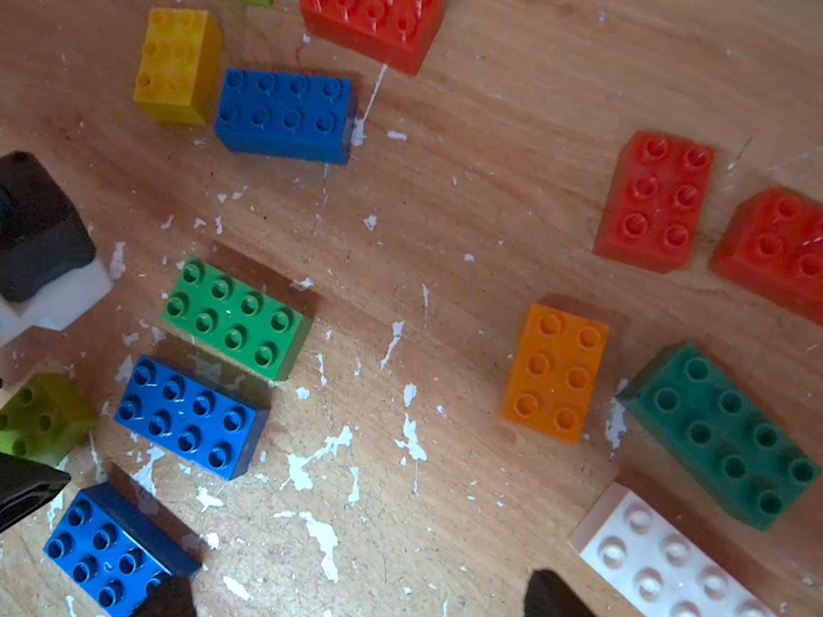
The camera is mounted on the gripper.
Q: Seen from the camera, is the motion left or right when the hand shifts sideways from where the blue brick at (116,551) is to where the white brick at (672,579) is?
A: right
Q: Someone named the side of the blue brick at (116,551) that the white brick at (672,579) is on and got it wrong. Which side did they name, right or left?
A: left
